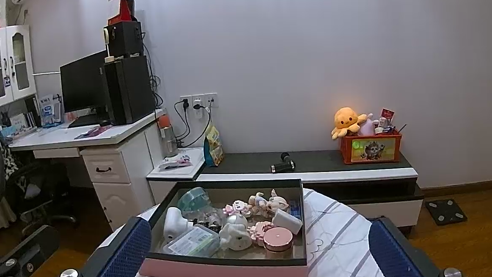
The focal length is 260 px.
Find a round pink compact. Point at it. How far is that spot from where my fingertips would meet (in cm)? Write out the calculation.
Where the fingertips would meet: at (260, 218), depth ≈ 12.9 cm
Round pink compact: at (278, 239), depth ≈ 37.6 cm
Forward = object depth - fingertip depth = 37.6 - 12.9 = 24.7 cm
Right of the fingertips ≈ 2.9 cm
Down from the fingertips ≈ 10.4 cm
Straight-line distance = √(forward² + right² + down²) = √(24.7² + 2.9² + 10.4²) = 27.0 cm
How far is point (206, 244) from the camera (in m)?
0.405
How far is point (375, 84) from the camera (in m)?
1.405
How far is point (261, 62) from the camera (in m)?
1.459
